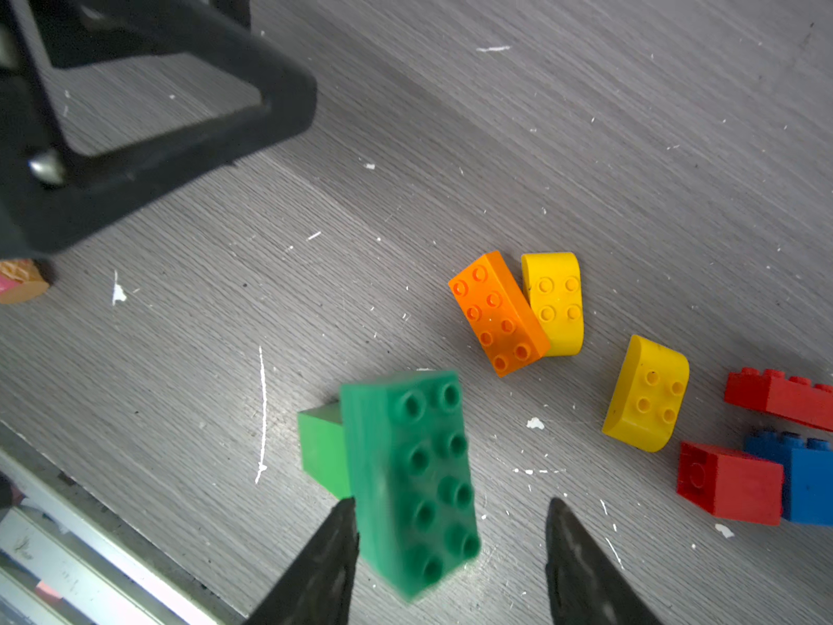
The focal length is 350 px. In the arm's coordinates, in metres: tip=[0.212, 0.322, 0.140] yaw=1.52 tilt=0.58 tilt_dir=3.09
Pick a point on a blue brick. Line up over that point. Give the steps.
Blue brick: pixel (813, 496)
Spot straight below the gripper: (459, 510)
Gap right in the image ≈ 0.198 m
Gap up in the image ≈ -0.028 m (measured parallel to the ground, though from here the point appears above the landing spot)
Image right, in the arm's axes = (cos(yaw), sin(yaw)) = (cos(1.52), sin(1.52)) = (0.051, 0.999)
Image up, in the arm's axes = (-sin(yaw), cos(yaw)) = (-0.999, 0.051)
Move = gap right · image right + gap up · image up = 0.198 · (0.051, 0.999) + (-0.028) · (-0.999, 0.051) = (0.038, 0.196) m
Target = tip + move = (0.212, 0.322) + (0.038, 0.196) = (0.250, 0.518) m
Distance to move = √(0.038² + 0.196²) = 0.200 m
Lined up to begin with (within 0.02 m)? 0.200 ≥ 0.02, so no
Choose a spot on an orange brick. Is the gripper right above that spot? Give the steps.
Orange brick: pixel (515, 344)
Spot straight below the gripper: (459, 510)
Gap right in the image ≈ 0.031 m
Gap up in the image ≈ 0.048 m
Image right, in the arm's axes = (cos(yaw), sin(yaw)) = (cos(1.52), sin(1.52)) = (0.051, 0.999)
Image up, in the arm's axes = (-sin(yaw), cos(yaw)) = (-0.999, 0.051)
Move = gap right · image right + gap up · image up = 0.031 · (0.051, 0.999) + 0.048 · (-0.999, 0.051) = (-0.046, 0.033) m
Target = tip + move = (0.212, 0.322) + (-0.046, 0.033) = (0.166, 0.355) m
Distance to move = √((-0.046)² + 0.033²) = 0.057 m
Lined up (within 0.02 m)? 0.057 ≥ 0.02, so no
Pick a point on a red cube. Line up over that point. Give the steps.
Red cube: pixel (727, 480)
Spot straight below the gripper: (459, 510)
Gap right in the image ≈ 0.149 m
Gap up in the image ≈ -0.020 m (measured parallel to the ground, though from here the point appears above the landing spot)
Image right, in the arm's axes = (cos(yaw), sin(yaw)) = (cos(1.52), sin(1.52)) = (0.051, 0.999)
Image up, in the arm's axes = (-sin(yaw), cos(yaw)) = (-0.999, 0.051)
Move = gap right · image right + gap up · image up = 0.149 · (0.051, 0.999) + (-0.020) · (-0.999, 0.051) = (0.028, 0.148) m
Target = tip + move = (0.212, 0.322) + (0.028, 0.148) = (0.240, 0.470) m
Distance to move = √(0.028² + 0.148²) = 0.151 m
Lined up to begin with (within 0.02 m)? 0.151 ≥ 0.02, so no
